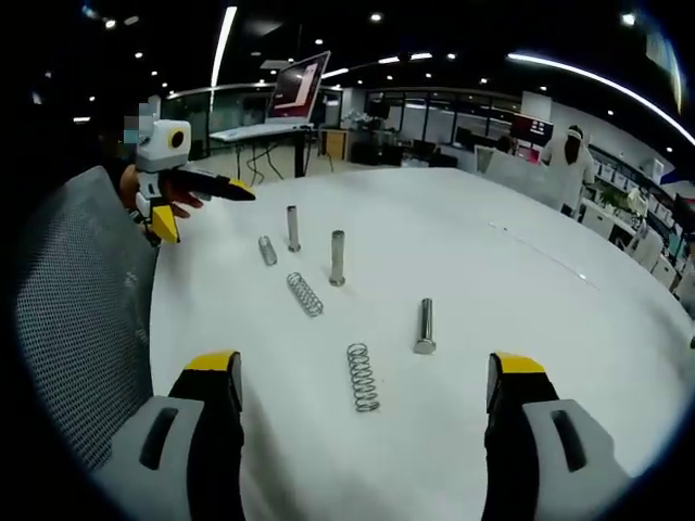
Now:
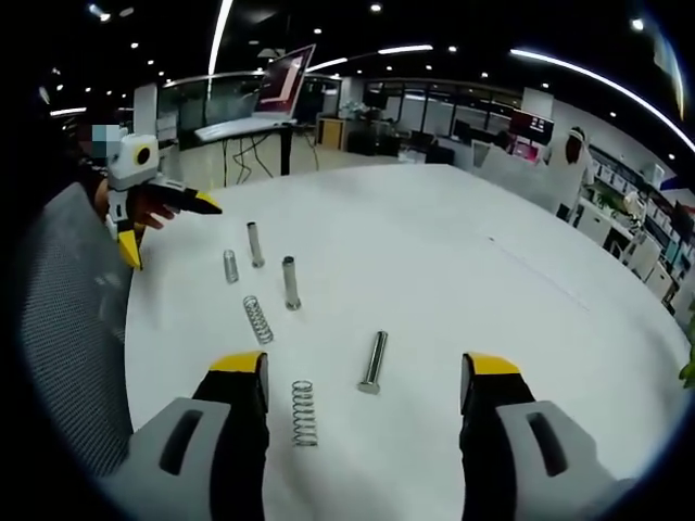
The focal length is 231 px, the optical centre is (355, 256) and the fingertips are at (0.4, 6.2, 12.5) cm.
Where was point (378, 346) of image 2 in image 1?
[426, 310]
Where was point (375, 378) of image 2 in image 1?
[430, 336]
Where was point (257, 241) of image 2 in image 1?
[296, 225]
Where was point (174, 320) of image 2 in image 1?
[208, 302]
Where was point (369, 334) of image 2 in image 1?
[414, 303]
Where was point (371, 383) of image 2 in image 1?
[428, 341]
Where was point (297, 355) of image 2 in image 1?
[348, 323]
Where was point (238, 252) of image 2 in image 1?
[273, 238]
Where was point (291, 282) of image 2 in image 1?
[338, 258]
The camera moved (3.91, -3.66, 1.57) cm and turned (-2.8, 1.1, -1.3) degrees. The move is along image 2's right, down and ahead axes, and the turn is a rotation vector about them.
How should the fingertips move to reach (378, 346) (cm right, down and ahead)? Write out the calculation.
In image 1: (426, 310)
Lens distortion: small
Corrected for the turn = (426, 310) rotated by (2.8, -1.1, 1.3) degrees = (419, 299)
Shift in y = 299 - 346 = -47 px
Pixels from centre = 299 - 256 = 43 px
Depth = (focal length · move down - pixels from centre · move ahead) / shift = (231 · (-3.66) - 43 · 1.57) / (-47) = (-845.46 - 67.51) / (-47) = -912.97 / (-47) = 19.4 cm
Right of the camera ≈ 2.0 cm
Down from the camera ≈ 8.0 cm
Offset = (right, down, depth) - fingertips = (2.0, 8.0, 19.4) - (0.4, 6.2, 12.5) = (1.6, 1.8, 6.9) cm
If I closed now, would that point be between the fingertips? no
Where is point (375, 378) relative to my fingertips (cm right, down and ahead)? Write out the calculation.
In image 1: (430, 336)
Lens distortion: too large to triangulate
Depth ≈ 16.4 cm
Right of the camera ≈ 1.5 cm
Down from the camera ≈ 9.6 cm
Offset = (right, down, depth) - fingertips = (1.5, 9.6, 16.4) - (0.4, 6.2, 12.5) = (1.1, 3.4, 3.9) cm
If I closed now, would that point be between the fingertips? no
